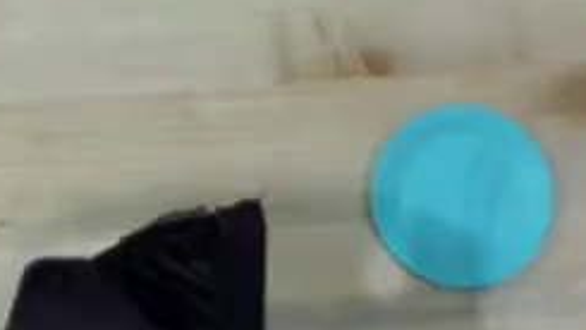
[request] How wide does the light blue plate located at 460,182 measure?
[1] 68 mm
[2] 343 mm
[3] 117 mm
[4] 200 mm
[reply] [3] 117 mm
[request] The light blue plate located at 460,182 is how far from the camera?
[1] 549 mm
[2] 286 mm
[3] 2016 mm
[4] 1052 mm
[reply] [1] 549 mm
